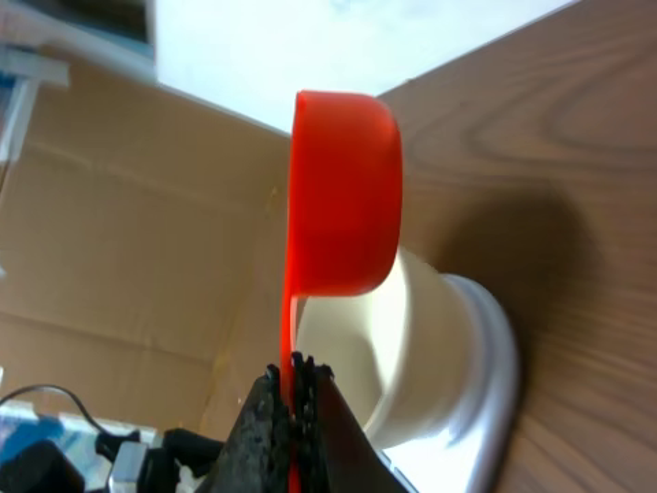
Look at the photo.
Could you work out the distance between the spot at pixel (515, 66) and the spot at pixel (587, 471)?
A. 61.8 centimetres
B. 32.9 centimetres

B

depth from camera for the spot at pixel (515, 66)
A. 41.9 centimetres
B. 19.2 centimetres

A

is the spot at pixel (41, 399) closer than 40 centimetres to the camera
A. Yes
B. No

B

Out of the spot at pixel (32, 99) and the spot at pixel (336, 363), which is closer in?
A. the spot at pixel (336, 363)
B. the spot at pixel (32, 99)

A

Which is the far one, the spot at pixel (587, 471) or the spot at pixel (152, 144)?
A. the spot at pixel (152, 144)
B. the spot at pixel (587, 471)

A

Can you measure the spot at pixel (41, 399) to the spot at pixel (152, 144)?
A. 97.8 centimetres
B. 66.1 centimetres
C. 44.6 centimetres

B

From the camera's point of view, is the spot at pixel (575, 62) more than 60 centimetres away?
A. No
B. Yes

A

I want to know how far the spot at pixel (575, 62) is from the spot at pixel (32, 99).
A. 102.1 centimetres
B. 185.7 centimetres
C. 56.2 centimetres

A

